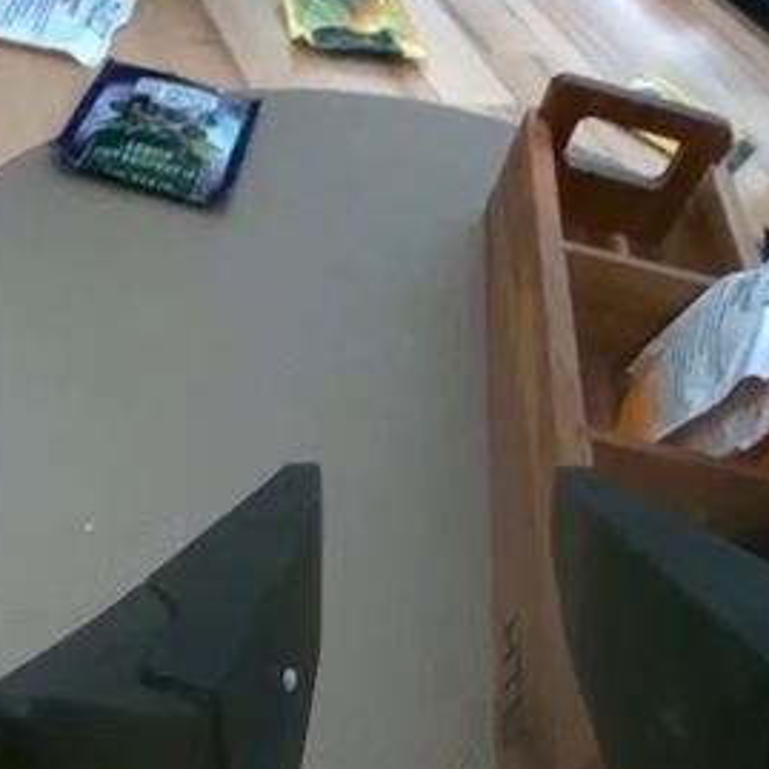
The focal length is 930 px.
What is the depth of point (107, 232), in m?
0.310
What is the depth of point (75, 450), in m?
0.246
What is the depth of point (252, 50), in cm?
42.5
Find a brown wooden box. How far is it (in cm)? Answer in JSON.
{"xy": [570, 250], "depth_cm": 28.1}
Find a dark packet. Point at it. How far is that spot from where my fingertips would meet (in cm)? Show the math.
Where the fingertips would meet: at (453, 503), depth ≈ 10.9 cm
Dark packet: at (155, 135), depth ≈ 34.4 cm
Ahead = object depth - fingertip depth = 34.4 - 10.9 = 23.5 cm
Right of the fingertips ≈ -8.7 cm
Down from the fingertips ≈ -9.6 cm
Straight-line distance = √(ahead² + right² + down²) = √(23.5² + (-8.7)² + (-9.6)²) = 26.8 cm
